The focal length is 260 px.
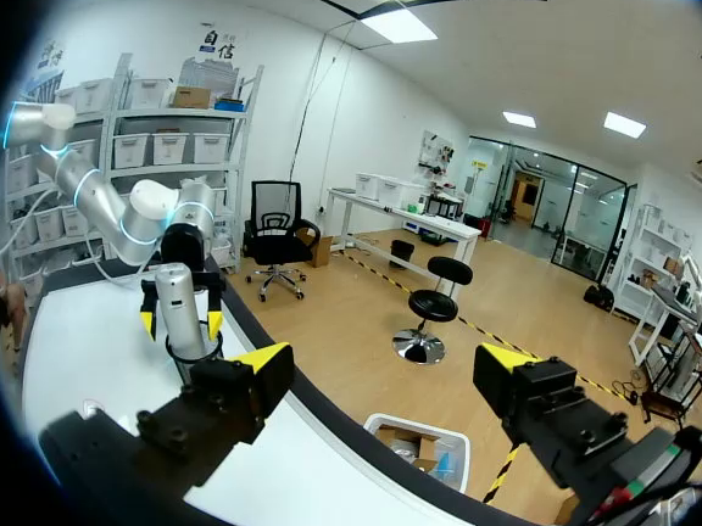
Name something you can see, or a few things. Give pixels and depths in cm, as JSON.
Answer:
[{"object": "probe", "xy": [179, 309], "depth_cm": 25.2}]

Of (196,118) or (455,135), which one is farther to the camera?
(455,135)

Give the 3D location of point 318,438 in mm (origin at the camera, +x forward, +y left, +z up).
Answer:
(287, 50, -238)

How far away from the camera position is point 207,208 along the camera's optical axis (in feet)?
1.426

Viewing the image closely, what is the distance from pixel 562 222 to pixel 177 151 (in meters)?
6.546

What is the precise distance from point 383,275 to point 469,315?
0.992 meters

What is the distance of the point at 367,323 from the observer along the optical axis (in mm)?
1895

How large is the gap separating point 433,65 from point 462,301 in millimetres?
3102

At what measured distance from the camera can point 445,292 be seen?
2011 mm

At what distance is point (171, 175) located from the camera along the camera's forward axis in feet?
5.485

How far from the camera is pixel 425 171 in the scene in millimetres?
4381

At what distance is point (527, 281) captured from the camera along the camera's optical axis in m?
3.132

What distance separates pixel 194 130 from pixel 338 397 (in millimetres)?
2284

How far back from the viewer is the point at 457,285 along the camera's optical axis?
2033mm

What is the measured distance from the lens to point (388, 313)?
2.059 m

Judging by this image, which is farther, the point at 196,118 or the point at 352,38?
the point at 352,38

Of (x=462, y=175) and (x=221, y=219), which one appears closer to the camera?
(x=221, y=219)

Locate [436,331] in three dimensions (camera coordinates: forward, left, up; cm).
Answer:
(188.4, -66.3, -54.6)
